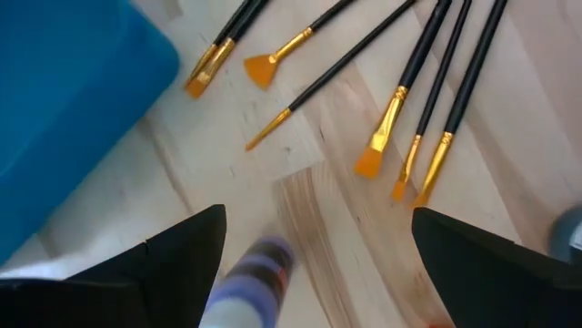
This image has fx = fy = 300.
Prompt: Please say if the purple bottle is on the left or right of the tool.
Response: Left.

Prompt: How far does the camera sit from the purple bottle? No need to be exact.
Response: ~131mm.

